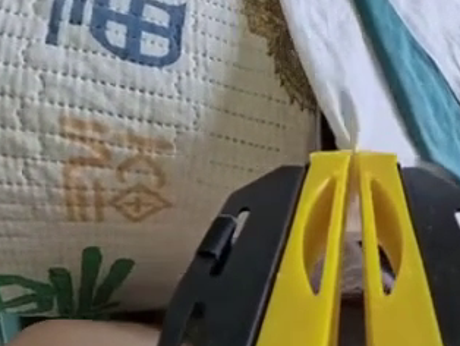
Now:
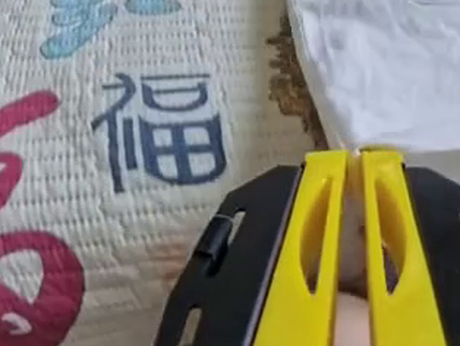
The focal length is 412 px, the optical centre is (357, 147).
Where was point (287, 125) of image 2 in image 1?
[252, 42]
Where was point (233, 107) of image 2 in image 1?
[202, 5]
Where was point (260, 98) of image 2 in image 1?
[231, 8]
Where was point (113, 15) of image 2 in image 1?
out of view
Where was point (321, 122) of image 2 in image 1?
[288, 51]
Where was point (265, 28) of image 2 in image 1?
out of view
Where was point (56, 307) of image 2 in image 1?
out of view
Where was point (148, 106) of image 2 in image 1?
out of view
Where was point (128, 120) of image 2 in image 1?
out of view
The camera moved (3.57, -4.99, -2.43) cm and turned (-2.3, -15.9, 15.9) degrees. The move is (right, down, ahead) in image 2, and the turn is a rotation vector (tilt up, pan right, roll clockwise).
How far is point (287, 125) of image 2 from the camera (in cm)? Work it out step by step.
Same point in image 1: (252, 42)
Lens distortion: small
Without the rotation = (252, 42) rotated by (2.3, 15.9, -15.9) degrees = (341, 45)
Shift in y = 45 - 125 = -80 px
Pixels from centre = 45 - 147 = -102 px
Depth = (focal length × move down - pixels from centre × move ahead) / shift = (412 × (-4.99) - (-102) × (-2.43)) / (-80) = (-2055.88 - 247.86) / (-80) = -2303.74 / (-80) = 28.8 cm
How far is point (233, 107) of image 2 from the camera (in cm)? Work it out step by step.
Same point in image 1: (202, 5)
Lens distortion: too large to triangulate
Depth ≈ 28.0 cm
